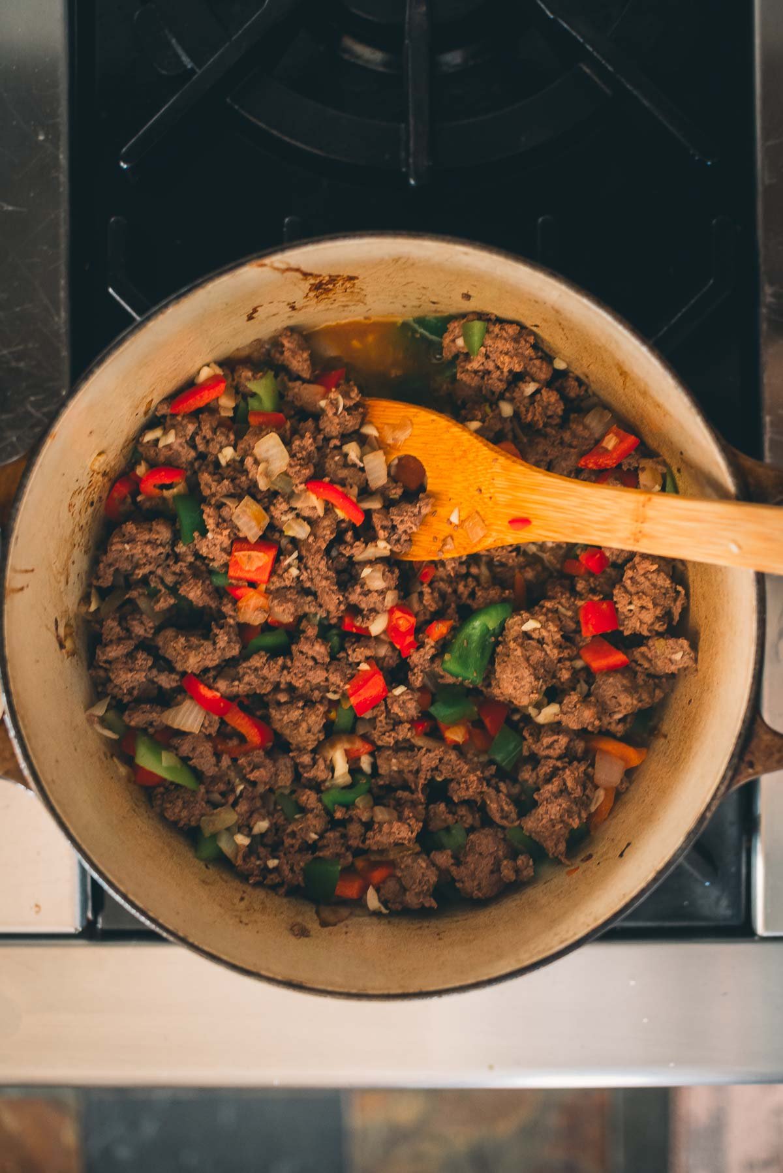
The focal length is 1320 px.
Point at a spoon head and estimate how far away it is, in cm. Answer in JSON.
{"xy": [455, 481], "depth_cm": 48.2}
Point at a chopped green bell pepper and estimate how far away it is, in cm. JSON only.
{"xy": [475, 643], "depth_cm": 48.6}
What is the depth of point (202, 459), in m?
0.493
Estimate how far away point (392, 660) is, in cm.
49.4
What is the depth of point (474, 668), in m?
0.485
